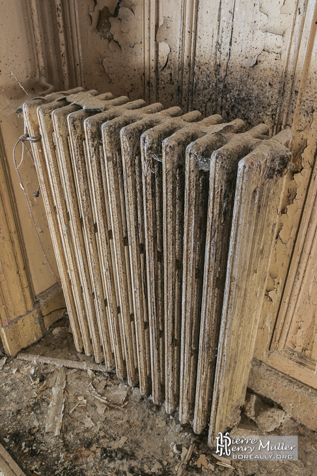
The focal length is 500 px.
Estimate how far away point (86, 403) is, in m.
1.727
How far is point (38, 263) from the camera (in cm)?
192.8
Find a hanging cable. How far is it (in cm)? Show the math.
Position in the image: (36, 193)
Edge pixels: (25, 128), (60, 283)
Size in pixels = √((60 - 25)² + (283 - 128)²) = 159 px
Physical size ≈ 48.0 cm
Depth = focal length × physical size / size in pixels = 500 × 48.0 / 159 = 150.9 cm
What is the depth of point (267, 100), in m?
1.347
